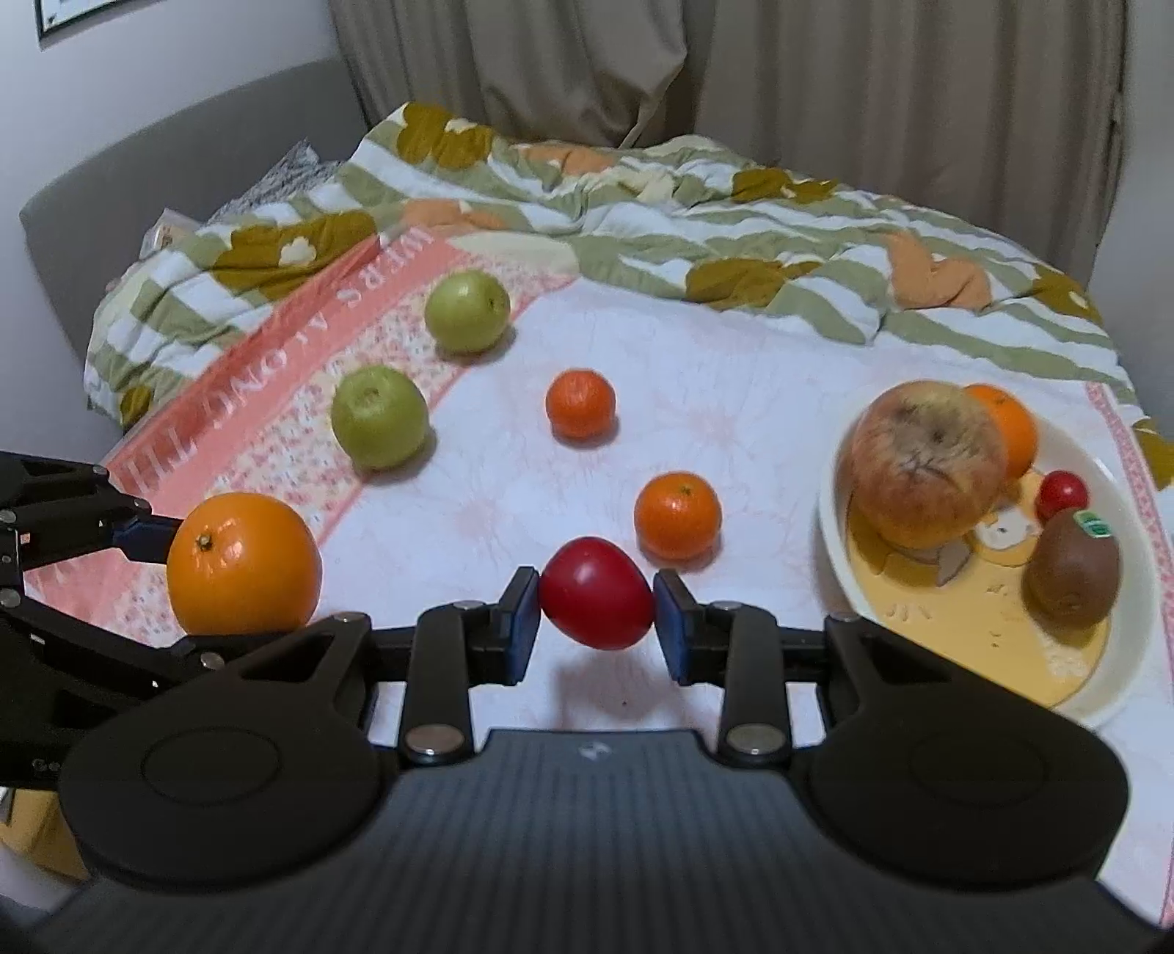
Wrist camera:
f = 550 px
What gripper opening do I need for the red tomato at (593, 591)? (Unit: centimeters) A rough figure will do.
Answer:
3 cm
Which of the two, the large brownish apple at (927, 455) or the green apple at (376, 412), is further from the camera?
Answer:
the green apple
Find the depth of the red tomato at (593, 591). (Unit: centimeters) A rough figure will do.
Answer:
13 cm
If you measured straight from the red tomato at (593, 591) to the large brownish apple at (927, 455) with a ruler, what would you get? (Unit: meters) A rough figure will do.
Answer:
0.14 m
